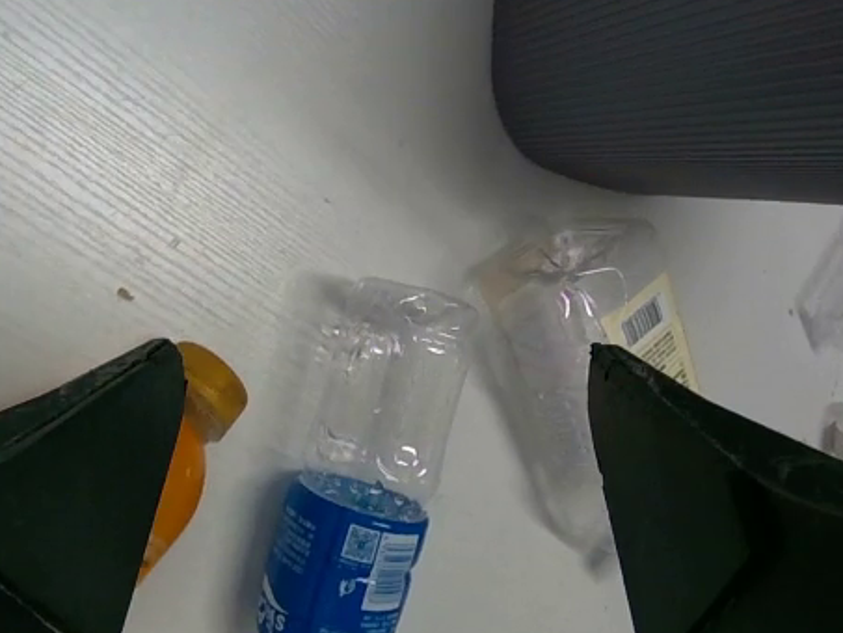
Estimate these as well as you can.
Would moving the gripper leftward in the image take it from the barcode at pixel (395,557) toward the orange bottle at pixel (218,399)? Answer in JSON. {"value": "yes"}
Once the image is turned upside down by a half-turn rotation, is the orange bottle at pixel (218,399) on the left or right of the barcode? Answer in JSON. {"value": "right"}
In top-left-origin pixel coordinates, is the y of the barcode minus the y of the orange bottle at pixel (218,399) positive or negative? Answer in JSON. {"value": "positive"}
